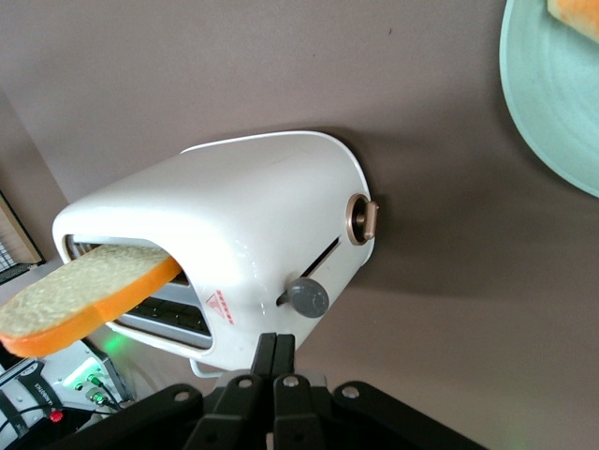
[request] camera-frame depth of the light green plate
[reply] 20.5 cm
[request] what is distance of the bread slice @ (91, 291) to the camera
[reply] 21.3 cm
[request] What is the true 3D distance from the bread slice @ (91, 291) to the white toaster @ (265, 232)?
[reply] 11.2 cm
